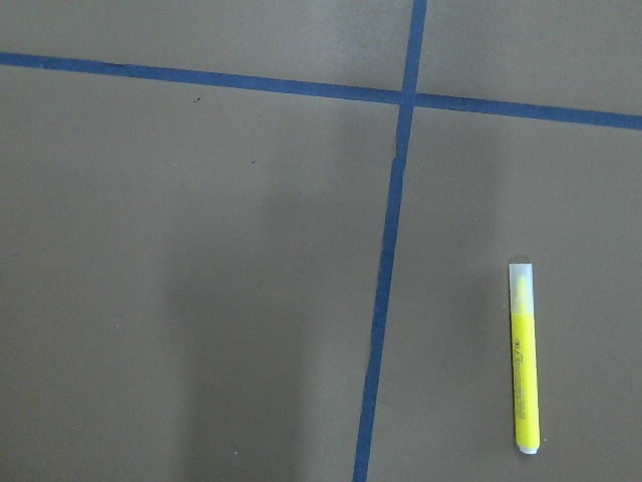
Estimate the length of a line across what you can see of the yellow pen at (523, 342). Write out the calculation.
True size ≈ 13.6 cm
Endpoints: (520, 263), (528, 453)
Apparent size = √((528 - 520)² + (453 - 263)²) = 190 px
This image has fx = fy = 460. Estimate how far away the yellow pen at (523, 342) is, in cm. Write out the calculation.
Distance = focal length × true size / apparent size = 460 × 13.6 / 190 = 32.9 cm
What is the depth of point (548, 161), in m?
0.341
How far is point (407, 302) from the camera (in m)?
0.344
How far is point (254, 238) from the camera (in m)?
0.353
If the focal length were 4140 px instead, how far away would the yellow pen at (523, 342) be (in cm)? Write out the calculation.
Distance = focal length × true size / apparent size = 4140 × 13.6 / 190 = 296.3 cm
